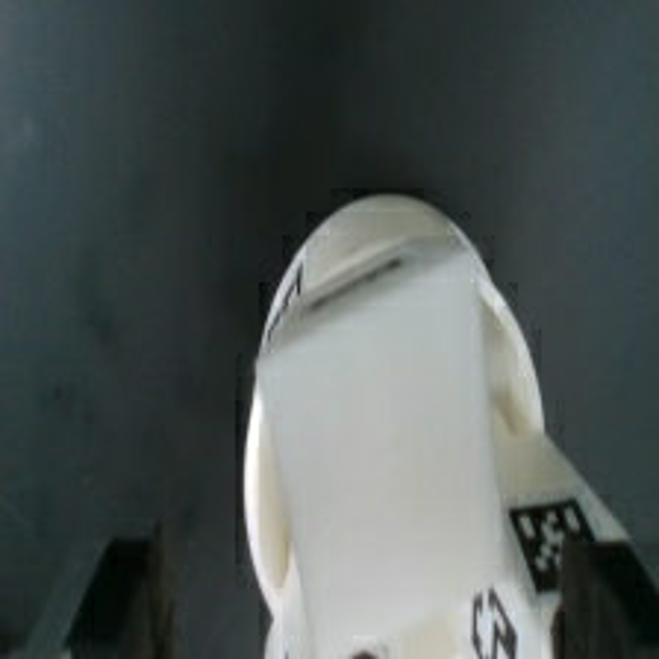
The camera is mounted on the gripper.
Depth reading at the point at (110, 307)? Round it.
~0.17 meters

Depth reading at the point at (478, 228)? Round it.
~0.17 meters

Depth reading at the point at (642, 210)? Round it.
~0.17 meters

